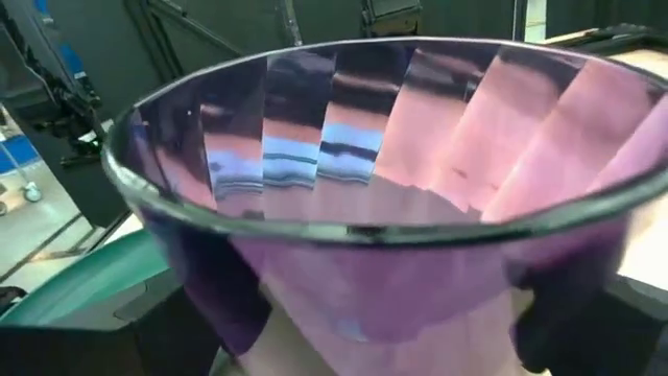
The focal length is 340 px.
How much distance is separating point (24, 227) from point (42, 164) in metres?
0.780

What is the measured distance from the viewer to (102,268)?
0.291 metres

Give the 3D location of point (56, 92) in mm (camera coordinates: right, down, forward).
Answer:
(-487, -171, 584)

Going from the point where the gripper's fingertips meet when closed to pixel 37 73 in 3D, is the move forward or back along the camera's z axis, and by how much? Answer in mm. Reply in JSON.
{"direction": "forward", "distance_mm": 460}

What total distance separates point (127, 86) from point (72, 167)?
793 millimetres

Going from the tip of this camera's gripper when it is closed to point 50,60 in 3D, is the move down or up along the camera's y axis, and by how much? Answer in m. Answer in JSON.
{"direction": "up", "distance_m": 0.254}

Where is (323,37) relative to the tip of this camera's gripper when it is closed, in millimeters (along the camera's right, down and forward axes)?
(-58, -565, 1095)

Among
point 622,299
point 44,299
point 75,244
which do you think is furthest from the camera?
point 75,244

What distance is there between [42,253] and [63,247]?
131 millimetres

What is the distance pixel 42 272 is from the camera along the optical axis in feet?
6.210

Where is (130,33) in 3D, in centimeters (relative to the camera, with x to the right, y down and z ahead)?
(-31.6, -24.1, 51.6)

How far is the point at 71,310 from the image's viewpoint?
26.2cm

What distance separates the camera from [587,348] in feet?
0.234

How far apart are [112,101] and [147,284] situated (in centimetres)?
156.3

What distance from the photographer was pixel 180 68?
0.559 metres

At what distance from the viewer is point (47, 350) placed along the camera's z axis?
1.64 inches

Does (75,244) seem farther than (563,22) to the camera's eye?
Yes

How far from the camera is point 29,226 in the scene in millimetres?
2465

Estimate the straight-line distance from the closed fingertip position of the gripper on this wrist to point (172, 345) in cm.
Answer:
6.1

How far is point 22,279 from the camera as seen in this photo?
187.1 cm

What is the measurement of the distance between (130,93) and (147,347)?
1.515 meters

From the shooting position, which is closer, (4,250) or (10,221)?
(4,250)

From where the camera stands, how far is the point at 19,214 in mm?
2688

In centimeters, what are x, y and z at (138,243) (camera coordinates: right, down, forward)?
(-18.1, 4.9, 30.7)

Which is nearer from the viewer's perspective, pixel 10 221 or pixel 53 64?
pixel 53 64

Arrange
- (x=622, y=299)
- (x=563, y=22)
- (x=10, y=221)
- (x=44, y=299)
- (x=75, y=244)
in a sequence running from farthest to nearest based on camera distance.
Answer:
(x=10, y=221) > (x=75, y=244) > (x=563, y=22) > (x=44, y=299) > (x=622, y=299)

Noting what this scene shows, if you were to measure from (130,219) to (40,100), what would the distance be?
0.362 meters
